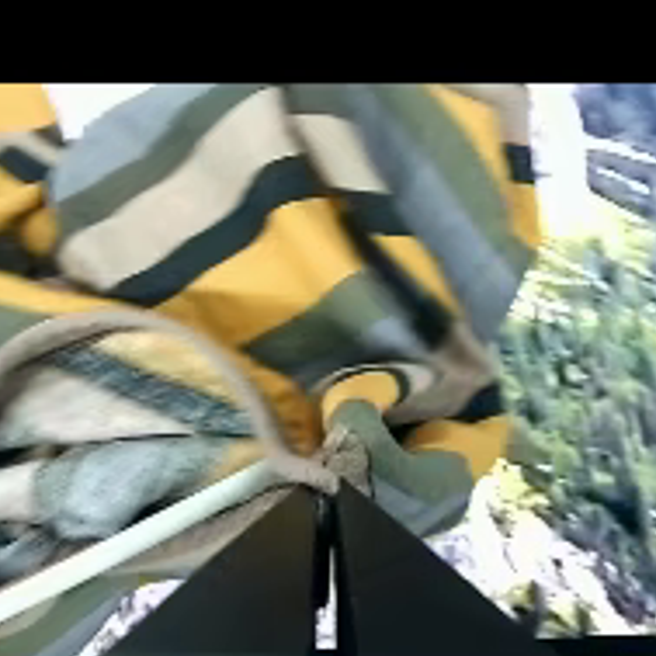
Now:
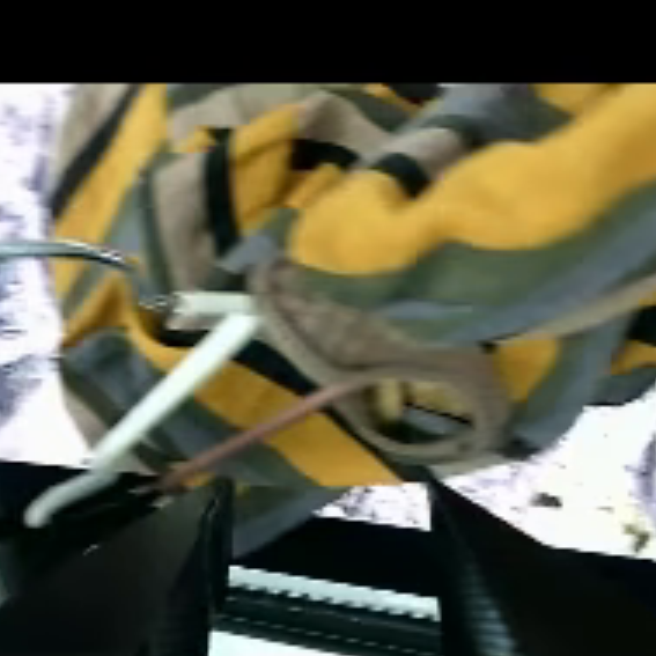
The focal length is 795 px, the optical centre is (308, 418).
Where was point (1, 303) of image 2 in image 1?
out of view
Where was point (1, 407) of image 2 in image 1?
out of view
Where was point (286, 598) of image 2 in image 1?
out of view
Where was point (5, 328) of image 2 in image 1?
out of view
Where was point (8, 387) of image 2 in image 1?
out of view
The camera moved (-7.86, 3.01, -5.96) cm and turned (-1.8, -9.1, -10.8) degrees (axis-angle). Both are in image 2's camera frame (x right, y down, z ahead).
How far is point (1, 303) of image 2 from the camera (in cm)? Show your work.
Same point in image 1: out of view, so can't triangulate
Depth by eye ≈ 56.4 cm
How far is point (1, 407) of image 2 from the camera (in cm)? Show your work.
Same point in image 1: out of view, so can't triangulate
Depth by eye ≈ 56.5 cm
